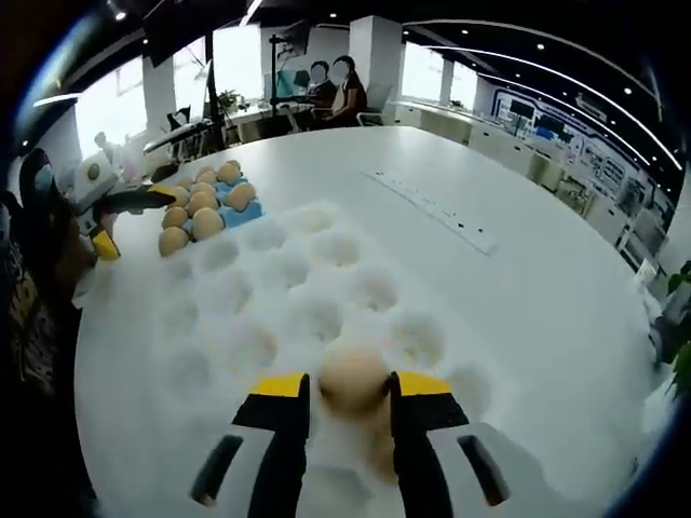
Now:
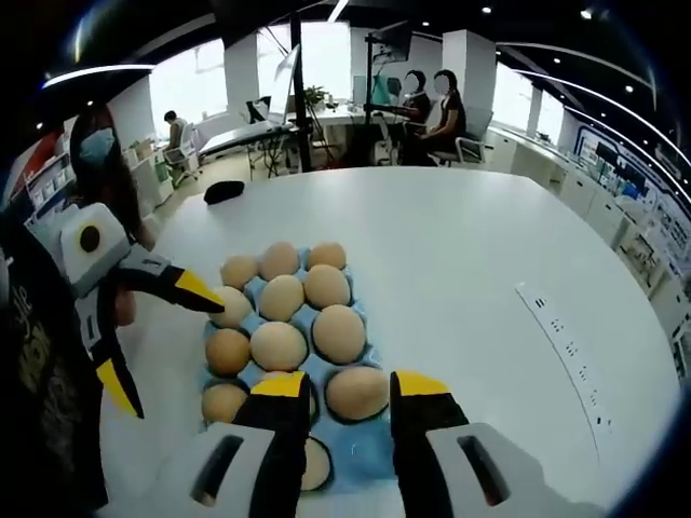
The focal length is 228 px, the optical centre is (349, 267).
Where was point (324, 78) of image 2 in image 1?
[236, 82]
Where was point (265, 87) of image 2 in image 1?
[182, 99]
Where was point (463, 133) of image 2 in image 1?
[364, 108]
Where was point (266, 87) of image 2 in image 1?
[183, 99]
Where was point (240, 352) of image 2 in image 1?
[184, 200]
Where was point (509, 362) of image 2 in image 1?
[345, 195]
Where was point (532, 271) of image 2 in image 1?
[379, 164]
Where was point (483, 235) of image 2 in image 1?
[340, 154]
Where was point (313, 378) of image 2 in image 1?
[218, 199]
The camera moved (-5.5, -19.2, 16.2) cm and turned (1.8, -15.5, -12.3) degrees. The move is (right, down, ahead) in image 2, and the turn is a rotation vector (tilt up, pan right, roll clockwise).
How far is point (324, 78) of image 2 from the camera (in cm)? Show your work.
Same point in image 1: (236, 82)
Lens distortion: too large to triangulate
Depth by eye: about 299.7 cm
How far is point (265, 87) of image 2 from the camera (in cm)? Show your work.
Same point in image 1: (182, 99)
Lens distortion: too large to triangulate
Depth by eye: about 304.1 cm
